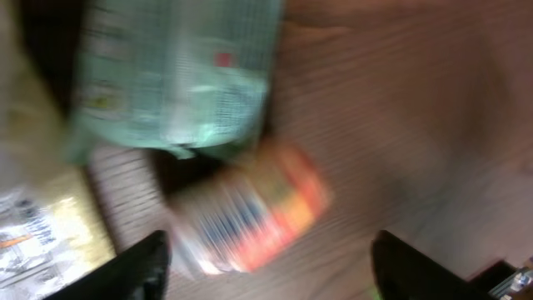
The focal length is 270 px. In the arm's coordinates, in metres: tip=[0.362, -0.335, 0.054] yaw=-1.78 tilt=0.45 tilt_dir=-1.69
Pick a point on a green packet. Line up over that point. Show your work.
Green packet: at (176, 54)
Where the gripper would land: (239, 205)
Error right in the image: about -0.018 m
Error up in the image: about 0.063 m
Image right, in the arm's axes = (cos(yaw), sin(yaw)) = (cos(-1.78), sin(-1.78)) = (-0.208, -0.978)
Image up, in the arm's axes = (-sin(yaw), cos(yaw)) = (0.978, -0.208)
Move = error right * image right + error up * image up = -0.018 * (-0.208, -0.978) + 0.063 * (0.978, -0.208) = (0.065, 0.004) m
Target = tip + move = (0.362, -0.335) + (0.065, 0.004) = (0.427, -0.331) m
Distance to move = sqrt(0.065^2 + 0.004^2) = 0.065 m
Lined up already (within 0.02 m)? 0.065 >= 0.02, so no
